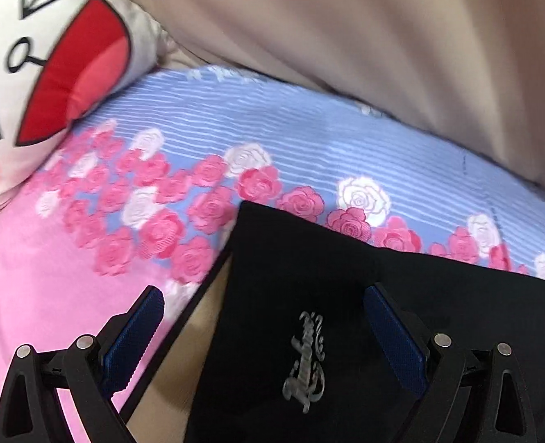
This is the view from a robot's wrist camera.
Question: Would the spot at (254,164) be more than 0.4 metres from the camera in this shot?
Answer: No.

